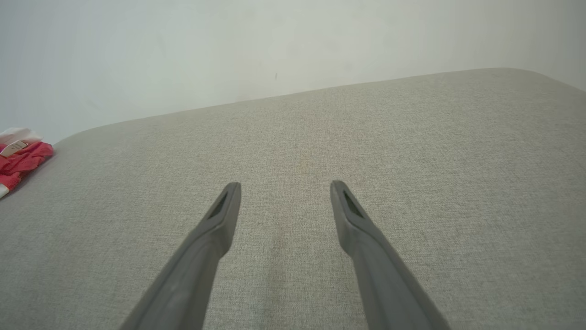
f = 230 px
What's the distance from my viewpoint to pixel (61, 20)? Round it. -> 52 cm
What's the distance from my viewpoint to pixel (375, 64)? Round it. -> 53 cm
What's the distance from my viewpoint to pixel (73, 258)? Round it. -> 21 cm
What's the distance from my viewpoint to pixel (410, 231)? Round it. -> 16 cm
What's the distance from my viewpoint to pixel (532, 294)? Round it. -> 12 cm
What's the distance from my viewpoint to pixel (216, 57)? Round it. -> 55 cm
